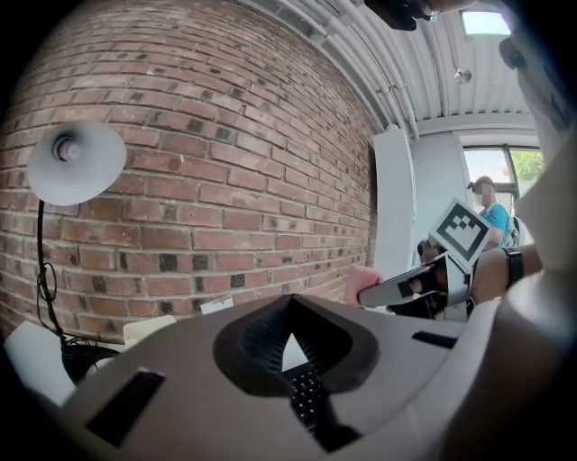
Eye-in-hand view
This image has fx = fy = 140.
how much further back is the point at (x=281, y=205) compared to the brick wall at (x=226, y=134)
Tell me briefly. Estimated 13.4cm.
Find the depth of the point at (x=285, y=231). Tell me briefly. Around 46.0cm.
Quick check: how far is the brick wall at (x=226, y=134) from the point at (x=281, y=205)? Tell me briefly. Around 27.1cm, point to point.
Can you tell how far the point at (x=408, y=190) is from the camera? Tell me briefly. The depth is 72.7cm.
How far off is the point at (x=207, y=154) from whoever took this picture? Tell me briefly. The depth is 28.9cm.
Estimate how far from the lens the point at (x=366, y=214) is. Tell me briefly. Somewhere near 91.3cm.
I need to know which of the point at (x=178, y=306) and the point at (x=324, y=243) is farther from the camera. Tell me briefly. The point at (x=324, y=243), it's more distant.
